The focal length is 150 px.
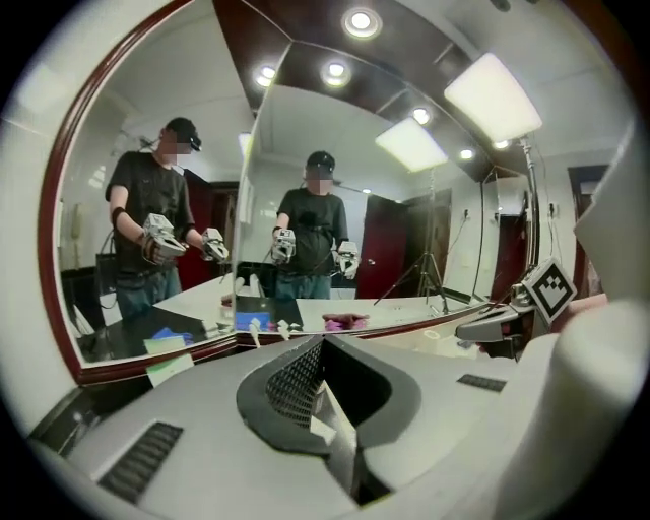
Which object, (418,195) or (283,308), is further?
(418,195)

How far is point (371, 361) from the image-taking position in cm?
6.7

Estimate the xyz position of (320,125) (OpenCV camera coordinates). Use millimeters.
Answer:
(-6, -1116, 1065)

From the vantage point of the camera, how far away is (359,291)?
193.4cm

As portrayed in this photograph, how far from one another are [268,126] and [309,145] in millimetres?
452

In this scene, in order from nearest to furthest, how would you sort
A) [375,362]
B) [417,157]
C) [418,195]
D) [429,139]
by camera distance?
1. [375,362]
2. [429,139]
3. [417,157]
4. [418,195]

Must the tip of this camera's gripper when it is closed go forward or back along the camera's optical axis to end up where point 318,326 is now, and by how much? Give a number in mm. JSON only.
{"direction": "forward", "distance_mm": 579}

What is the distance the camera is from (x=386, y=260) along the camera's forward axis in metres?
1.994

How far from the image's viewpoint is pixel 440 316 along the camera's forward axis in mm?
546

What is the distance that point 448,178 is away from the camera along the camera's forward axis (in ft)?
4.281

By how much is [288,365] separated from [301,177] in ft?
6.318

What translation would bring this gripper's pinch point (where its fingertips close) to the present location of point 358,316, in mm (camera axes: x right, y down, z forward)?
(132, 175, 440)

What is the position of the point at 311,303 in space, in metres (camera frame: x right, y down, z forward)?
(-0.065, 0.306, 0.971)

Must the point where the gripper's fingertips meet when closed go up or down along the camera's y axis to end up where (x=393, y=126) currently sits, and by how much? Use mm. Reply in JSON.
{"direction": "up", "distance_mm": 761}

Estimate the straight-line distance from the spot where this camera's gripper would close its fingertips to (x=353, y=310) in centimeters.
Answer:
88.7

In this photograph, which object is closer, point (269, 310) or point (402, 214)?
point (269, 310)

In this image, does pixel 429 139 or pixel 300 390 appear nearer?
pixel 300 390

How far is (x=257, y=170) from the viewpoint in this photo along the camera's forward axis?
1.567 meters

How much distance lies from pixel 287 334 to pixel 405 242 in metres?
2.198

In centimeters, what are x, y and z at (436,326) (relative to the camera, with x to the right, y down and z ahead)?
(49.0, 29.9, 52.8)

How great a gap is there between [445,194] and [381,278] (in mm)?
1317

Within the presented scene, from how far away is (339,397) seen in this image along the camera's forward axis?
79 millimetres

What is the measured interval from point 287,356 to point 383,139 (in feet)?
3.603

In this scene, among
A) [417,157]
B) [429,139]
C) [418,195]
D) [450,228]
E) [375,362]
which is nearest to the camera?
[375,362]

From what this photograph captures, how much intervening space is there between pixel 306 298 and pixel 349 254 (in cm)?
47.7

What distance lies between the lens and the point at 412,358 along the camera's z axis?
65 millimetres

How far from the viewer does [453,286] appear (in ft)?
4.100
